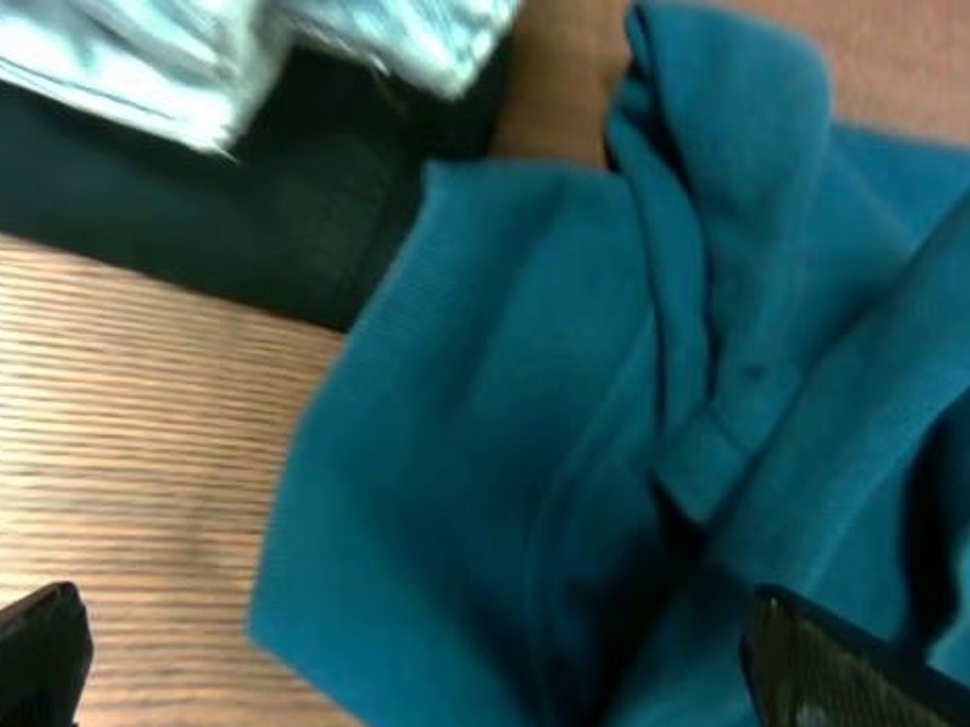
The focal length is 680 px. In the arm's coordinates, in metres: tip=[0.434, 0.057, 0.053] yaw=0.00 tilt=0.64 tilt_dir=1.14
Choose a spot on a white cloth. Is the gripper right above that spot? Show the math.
White cloth: pixel (162, 63)
Going straight down, the gripper lands at: (345, 562)
Offset right in the picture ≈ -0.038 m
Offset up in the picture ≈ 0.078 m
Picture right, in the arm's axes = (cos(yaw), sin(yaw)) = (cos(0.00), sin(0.00)) = (1.000, 0.000)
Picture up, in the arm's axes = (-sin(yaw), cos(yaw)) = (0.000, 1.000)
Move = offset right * picture right + offset up * picture up = -0.038 * (1.000, 0.000) + 0.078 * (0.000, 1.000) = (-0.038, 0.078) m
Target = tip + move = (0.434, 0.057) + (-0.038, 0.078) = (0.396, 0.135) m
Length of the move = sqrt((-0.038)^2 + 0.078^2) = 0.087 m
Lined up (within 0.02 m)? 0.087 >= 0.02, so no
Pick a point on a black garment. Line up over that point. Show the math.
Black garment: pixel (268, 228)
Going straight down, the gripper lands at: (345, 562)
Offset right in the picture ≈ -0.019 m
Offset up in the picture ≈ 0.068 m
Picture right, in the arm's axes = (cos(yaw), sin(yaw)) = (cos(0.00), sin(0.00)) = (1.000, 0.000)
Picture up, in the arm's axes = (-sin(yaw), cos(yaw)) = (0.000, 1.000)
Move = offset right * picture right + offset up * picture up = -0.019 * (1.000, 0.000) + 0.068 * (0.000, 1.000) = (-0.019, 0.068) m
Target = tip + move = (0.434, 0.057) + (-0.019, 0.068) = (0.415, 0.125) m
Length of the move = sqrt((-0.019)^2 + 0.068^2) = 0.071 m
Lined up to begin with (within 0.02 m)? 0.071 >= 0.02, so no
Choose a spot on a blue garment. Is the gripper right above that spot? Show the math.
Blue garment: pixel (709, 377)
Going straight down, the gripper lands at: (345, 562)
Offset right in the picture ≈ 0.079 m
Offset up in the picture ≈ 0.041 m
Picture right, in the arm's axes = (cos(yaw), sin(yaw)) = (cos(0.00), sin(0.00)) = (1.000, 0.000)
Picture up, in the arm's axes = (-sin(yaw), cos(yaw)) = (0.000, 1.000)
Move = offset right * picture right + offset up * picture up = 0.079 * (1.000, 0.000) + 0.041 * (0.000, 1.000) = (0.079, 0.041) m
Target = tip + move = (0.434, 0.057) + (0.079, 0.041) = (0.513, 0.098) m
Length of the move = sqrt(0.079^2 + 0.041^2) = 0.089 m
Lined up (within 0.02 m)? 0.089 >= 0.02, so no
